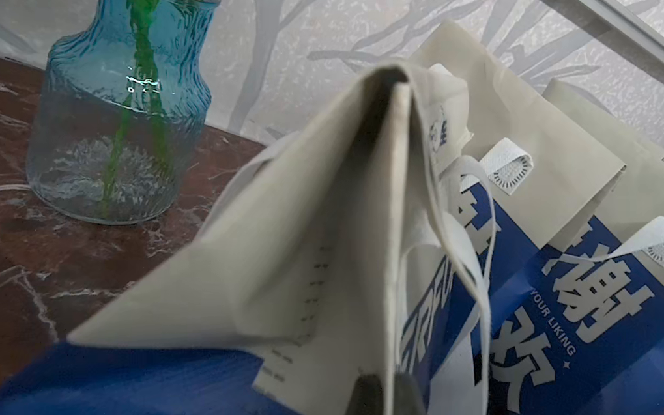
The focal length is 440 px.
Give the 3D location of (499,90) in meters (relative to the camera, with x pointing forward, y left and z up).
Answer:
(0.324, -0.132, 0.086)

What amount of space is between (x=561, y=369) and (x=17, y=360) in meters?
0.386

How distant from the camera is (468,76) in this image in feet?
1.119

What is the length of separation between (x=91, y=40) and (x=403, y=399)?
1.197 feet

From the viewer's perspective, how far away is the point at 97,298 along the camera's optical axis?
352 mm

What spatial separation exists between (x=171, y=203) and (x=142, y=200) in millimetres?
36

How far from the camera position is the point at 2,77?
489mm

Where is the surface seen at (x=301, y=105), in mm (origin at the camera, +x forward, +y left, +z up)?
(648, 43, 143)

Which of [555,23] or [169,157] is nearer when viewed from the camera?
[169,157]

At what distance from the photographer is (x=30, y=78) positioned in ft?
1.666

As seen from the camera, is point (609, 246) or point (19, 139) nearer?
point (609, 246)

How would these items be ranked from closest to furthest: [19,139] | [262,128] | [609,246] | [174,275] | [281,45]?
[174,275] → [609,246] → [19,139] → [281,45] → [262,128]

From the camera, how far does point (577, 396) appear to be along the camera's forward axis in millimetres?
350

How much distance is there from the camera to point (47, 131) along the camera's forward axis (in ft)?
1.209

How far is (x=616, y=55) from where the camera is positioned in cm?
67.7

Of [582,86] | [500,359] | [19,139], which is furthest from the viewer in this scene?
[582,86]

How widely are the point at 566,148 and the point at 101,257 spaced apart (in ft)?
1.189

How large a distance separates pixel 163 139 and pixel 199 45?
8.1cm

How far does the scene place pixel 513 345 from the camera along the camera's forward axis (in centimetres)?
40.2

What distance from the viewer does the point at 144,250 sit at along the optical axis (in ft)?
1.324

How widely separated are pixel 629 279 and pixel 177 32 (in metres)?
0.420

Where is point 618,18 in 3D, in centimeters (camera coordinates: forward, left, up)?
(59.9, -44.1, 27.1)

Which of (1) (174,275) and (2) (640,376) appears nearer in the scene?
(1) (174,275)
